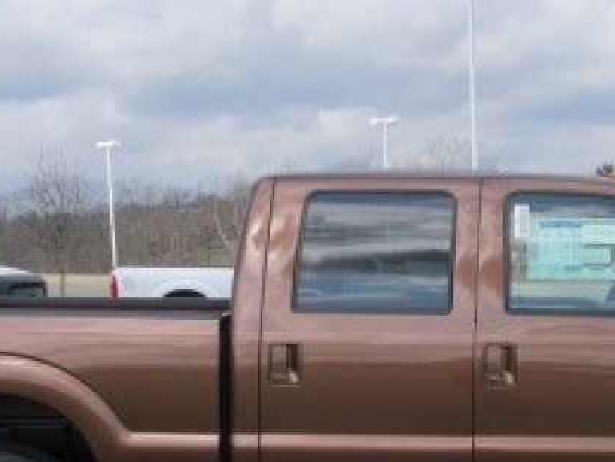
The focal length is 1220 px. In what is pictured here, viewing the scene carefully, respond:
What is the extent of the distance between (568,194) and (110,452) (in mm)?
2229

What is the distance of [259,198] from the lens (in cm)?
537

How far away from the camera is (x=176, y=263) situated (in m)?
34.5

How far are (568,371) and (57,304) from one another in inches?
95.2

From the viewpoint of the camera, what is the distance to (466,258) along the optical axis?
5.08m

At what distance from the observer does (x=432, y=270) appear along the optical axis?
5110 mm

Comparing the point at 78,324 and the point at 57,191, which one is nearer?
the point at 78,324

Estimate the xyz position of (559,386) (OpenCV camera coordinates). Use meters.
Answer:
(1.03, 0.63, 4.87)

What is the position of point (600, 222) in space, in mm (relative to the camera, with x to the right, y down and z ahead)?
(1239, -37, 5085)

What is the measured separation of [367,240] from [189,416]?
41.6 inches

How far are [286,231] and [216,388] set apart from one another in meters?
0.73

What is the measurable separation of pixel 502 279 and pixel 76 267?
131 feet

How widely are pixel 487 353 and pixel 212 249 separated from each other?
102 feet

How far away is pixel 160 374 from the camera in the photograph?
5173mm

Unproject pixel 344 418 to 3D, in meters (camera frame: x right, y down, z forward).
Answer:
(0.15, 0.78, 5.02)

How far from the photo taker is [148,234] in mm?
42603

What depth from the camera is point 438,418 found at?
4.95m

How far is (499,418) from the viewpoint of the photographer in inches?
193

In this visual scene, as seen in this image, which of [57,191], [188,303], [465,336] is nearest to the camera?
[465,336]

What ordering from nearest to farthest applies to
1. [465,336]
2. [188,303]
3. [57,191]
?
[465,336] < [188,303] < [57,191]

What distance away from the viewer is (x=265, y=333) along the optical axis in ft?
16.7

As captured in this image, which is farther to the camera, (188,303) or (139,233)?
(139,233)
